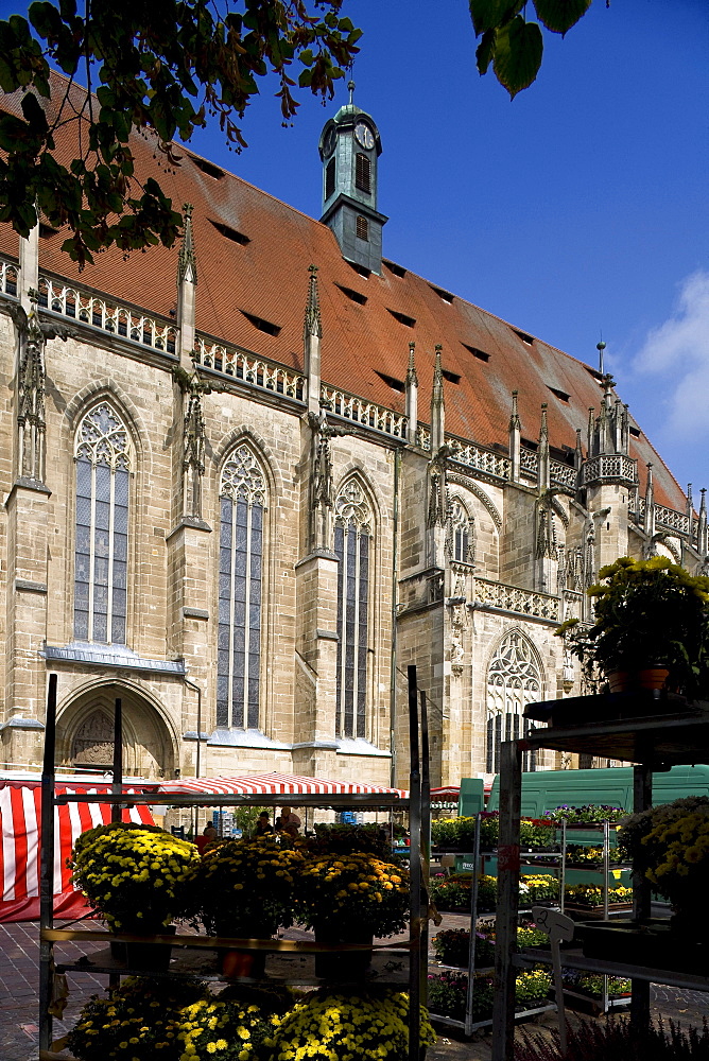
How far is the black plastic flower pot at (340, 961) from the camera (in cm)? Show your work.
Endpoints: (315, 955), (371, 955)
True span: about 25.4 cm
Span in pixels = 371 - 315 = 56 px
Focal length: about 980 px
Distance = focal length * true span / span in pixels = 980 * 25.4 / 56 = 444.5 cm
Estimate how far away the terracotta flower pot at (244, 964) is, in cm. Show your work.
Endpoints: (219, 964), (265, 964)
True span: about 21.1 cm
Span in pixels = 265 - 219 = 46 px
Distance = focal length * true span / span in pixels = 980 * 21.1 / 46 = 449.5 cm
